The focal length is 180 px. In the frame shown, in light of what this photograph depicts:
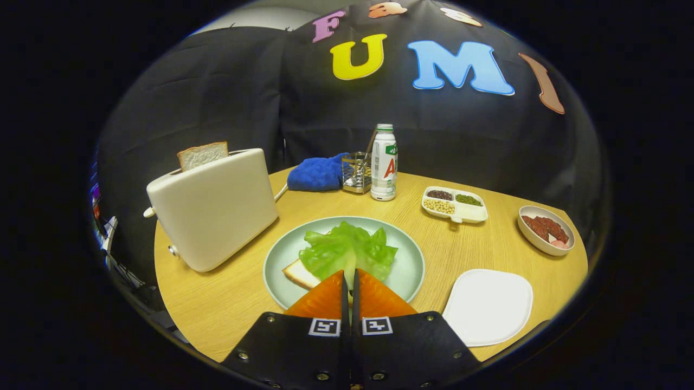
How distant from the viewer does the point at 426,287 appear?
193 millimetres

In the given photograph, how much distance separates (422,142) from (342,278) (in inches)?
22.62

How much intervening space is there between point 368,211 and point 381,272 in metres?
0.231

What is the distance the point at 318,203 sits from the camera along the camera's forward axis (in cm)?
43.3

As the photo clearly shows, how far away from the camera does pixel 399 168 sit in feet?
2.126

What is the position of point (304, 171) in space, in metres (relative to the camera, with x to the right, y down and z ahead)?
(-0.141, -0.103, 0.496)

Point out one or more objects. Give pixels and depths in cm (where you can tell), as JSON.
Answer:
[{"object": "toaster", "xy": [217, 209], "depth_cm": 20.4}, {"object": "plate", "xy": [410, 260], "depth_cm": 22.2}, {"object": "leafy greens", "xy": [347, 249]}, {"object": "bread", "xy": [300, 273], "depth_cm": 19.8}]

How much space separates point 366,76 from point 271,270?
776mm

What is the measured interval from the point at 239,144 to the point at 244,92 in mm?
375

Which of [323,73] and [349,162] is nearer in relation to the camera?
[349,162]

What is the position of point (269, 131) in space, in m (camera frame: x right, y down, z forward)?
(-0.522, -0.504, 0.939)

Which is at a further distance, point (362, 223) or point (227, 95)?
point (227, 95)

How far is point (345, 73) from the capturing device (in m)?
0.575

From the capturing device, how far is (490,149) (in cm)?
41.2

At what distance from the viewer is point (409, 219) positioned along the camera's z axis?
1.166 feet

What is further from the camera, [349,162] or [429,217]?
[349,162]

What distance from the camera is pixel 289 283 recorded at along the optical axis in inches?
7.74

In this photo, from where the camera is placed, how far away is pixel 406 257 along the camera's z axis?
9.01 inches
